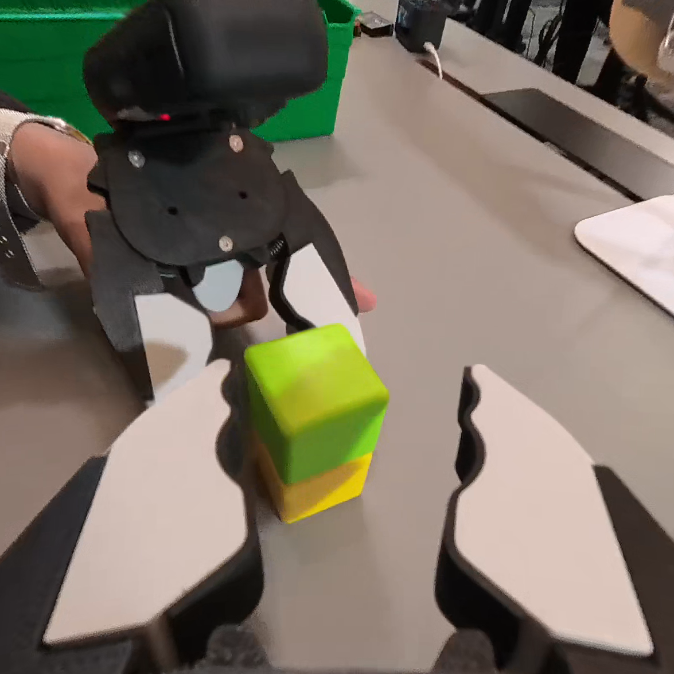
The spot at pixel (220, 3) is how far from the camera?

That's 12 cm.

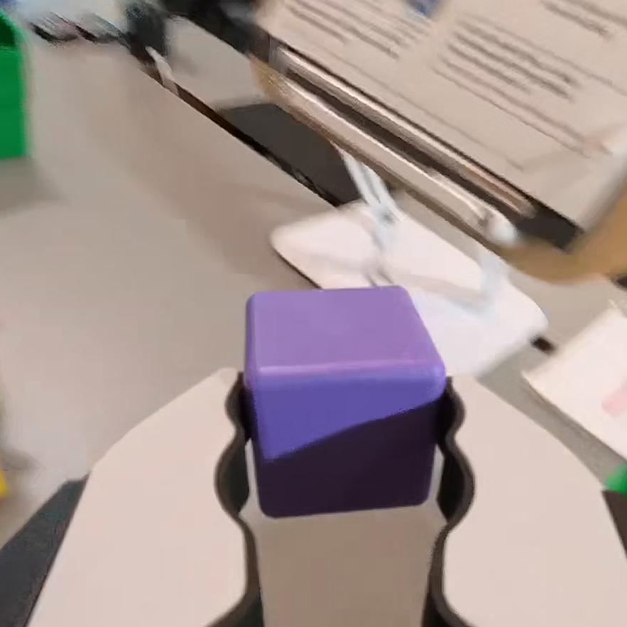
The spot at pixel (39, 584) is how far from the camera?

That's 7 cm.

